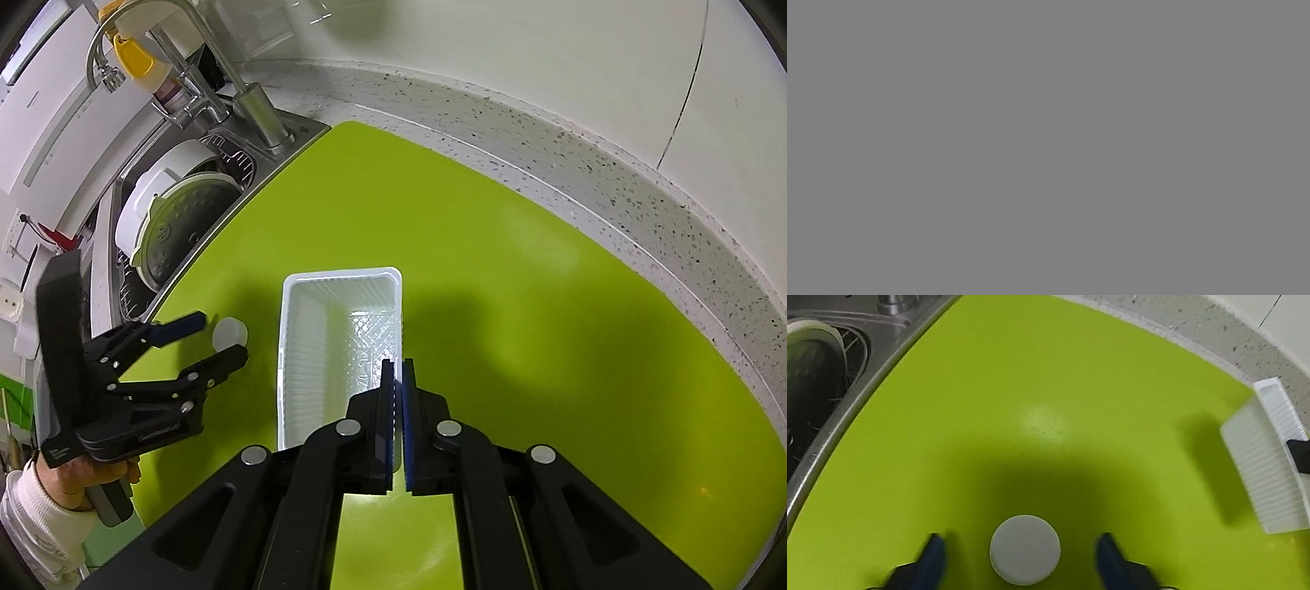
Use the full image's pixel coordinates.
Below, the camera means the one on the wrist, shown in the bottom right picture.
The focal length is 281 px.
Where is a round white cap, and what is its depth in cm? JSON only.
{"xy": [1024, 556], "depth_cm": 11.8}
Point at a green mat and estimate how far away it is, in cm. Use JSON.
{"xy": [1064, 378], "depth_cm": 18.6}
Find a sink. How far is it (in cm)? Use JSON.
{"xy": [804, 443], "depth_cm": 15.2}
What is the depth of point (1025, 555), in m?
0.118
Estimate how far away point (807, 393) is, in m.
0.156
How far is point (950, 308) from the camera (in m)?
0.212
